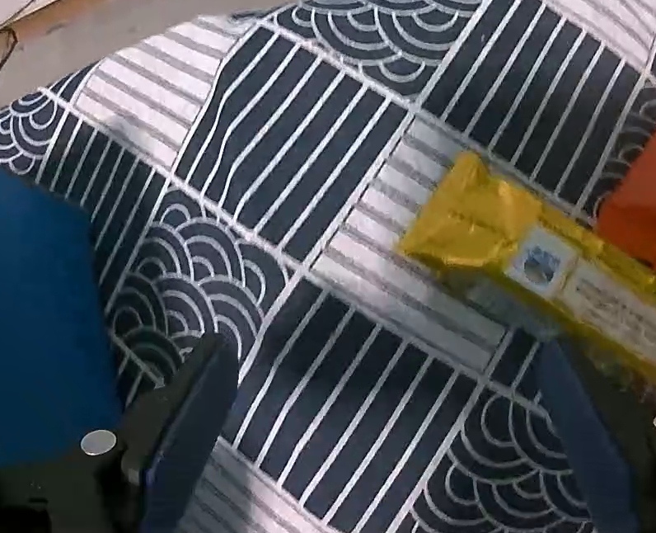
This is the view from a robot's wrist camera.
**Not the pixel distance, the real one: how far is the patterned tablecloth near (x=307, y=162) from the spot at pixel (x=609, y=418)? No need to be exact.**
Approx. 136mm

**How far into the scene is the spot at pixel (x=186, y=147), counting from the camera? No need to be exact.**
Approx. 195mm

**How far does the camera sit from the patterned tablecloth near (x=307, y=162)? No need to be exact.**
Approx. 181mm

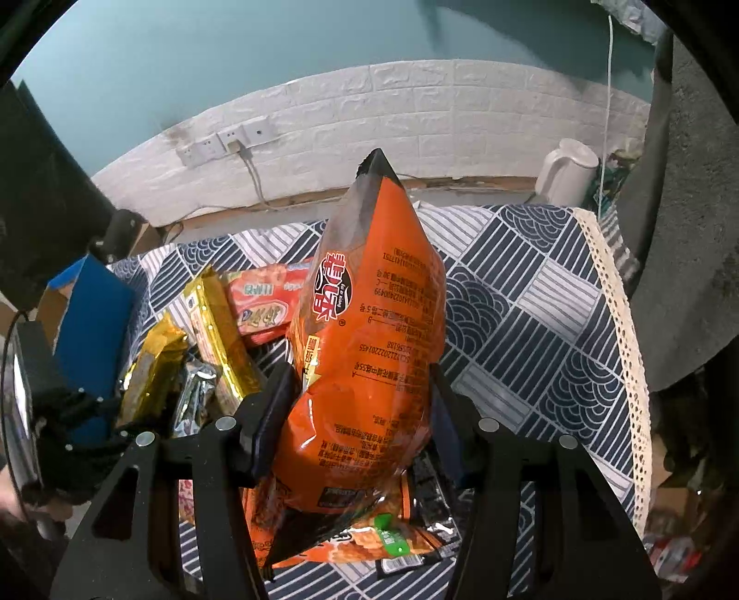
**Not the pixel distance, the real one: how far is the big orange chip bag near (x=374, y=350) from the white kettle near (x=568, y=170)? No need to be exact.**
Approx. 746mm

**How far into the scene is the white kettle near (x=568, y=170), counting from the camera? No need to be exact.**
Approx. 512mm

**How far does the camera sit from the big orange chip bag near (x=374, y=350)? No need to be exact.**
Approx. 95mm

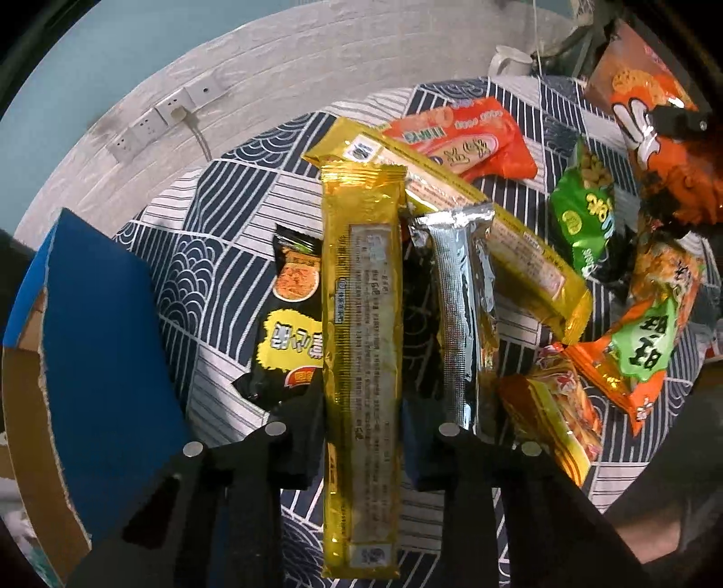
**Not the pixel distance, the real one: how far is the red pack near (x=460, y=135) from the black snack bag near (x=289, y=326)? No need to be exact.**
Approx. 185mm

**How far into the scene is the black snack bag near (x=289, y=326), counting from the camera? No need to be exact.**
Approx. 129mm

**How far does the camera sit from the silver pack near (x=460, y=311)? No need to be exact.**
Approx. 126mm

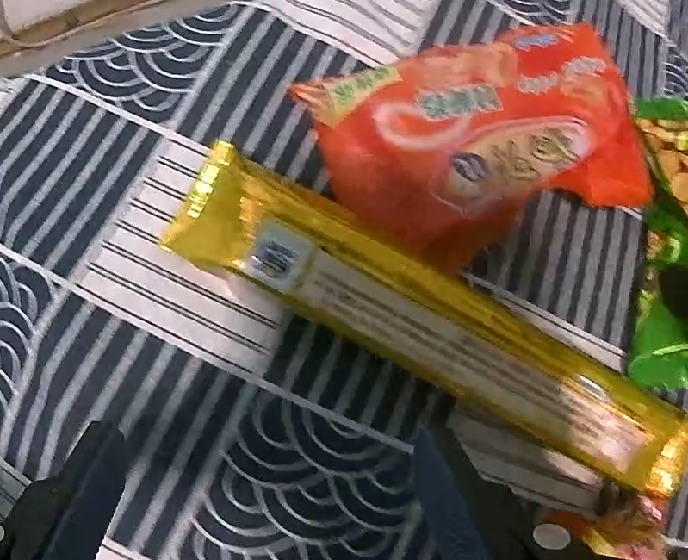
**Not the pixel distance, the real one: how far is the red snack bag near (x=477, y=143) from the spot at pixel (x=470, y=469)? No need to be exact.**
Approx. 139mm

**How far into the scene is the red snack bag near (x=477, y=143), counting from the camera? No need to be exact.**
Approx. 199mm

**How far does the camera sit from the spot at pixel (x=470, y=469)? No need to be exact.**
Approx. 95mm

